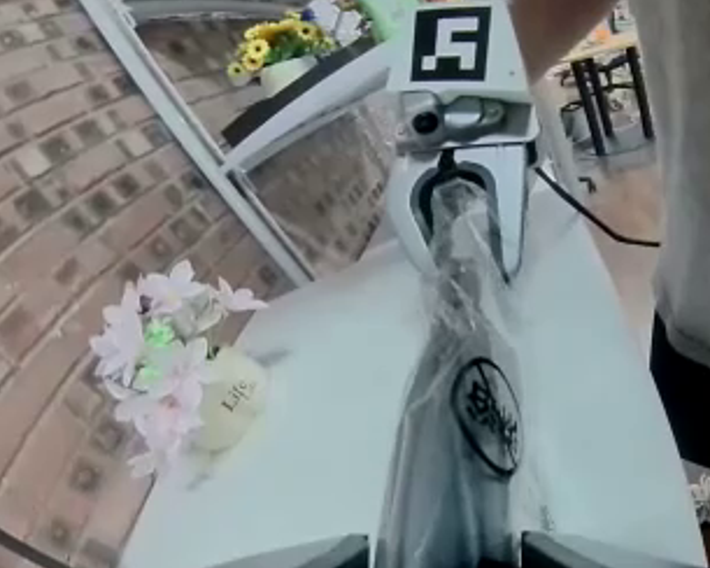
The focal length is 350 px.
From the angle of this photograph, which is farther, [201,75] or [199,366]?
[201,75]

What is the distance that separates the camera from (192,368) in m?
0.325

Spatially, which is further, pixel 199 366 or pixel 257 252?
pixel 257 252

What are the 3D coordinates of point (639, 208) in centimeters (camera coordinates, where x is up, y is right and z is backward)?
(48.9, 148.4, -152.6)

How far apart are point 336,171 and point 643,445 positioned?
120.7cm

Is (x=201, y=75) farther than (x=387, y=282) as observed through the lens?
Yes

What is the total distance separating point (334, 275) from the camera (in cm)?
62.2

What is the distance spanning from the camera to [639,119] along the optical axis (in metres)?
2.400

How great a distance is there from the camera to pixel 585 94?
7.690ft

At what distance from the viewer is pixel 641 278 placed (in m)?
1.178

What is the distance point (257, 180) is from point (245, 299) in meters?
0.560

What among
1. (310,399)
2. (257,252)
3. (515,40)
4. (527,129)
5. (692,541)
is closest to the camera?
(692,541)

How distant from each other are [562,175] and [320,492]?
0.586 metres

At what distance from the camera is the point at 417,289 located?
1.374ft

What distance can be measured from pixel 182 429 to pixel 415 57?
1.196 ft

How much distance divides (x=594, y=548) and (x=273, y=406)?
0.385 m

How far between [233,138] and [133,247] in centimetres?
29.6

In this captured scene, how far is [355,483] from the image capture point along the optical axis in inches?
9.63

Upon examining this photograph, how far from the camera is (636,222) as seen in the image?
145.1 cm

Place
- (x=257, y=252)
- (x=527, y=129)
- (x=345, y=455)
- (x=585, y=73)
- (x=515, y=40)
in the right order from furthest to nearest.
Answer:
(x=585, y=73) > (x=257, y=252) > (x=345, y=455) > (x=527, y=129) > (x=515, y=40)

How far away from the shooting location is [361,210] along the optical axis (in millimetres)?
1278

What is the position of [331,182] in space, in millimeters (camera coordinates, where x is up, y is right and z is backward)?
(329, -80, -1174)

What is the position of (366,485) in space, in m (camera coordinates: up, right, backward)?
(-0.150, 0.004, -0.237)
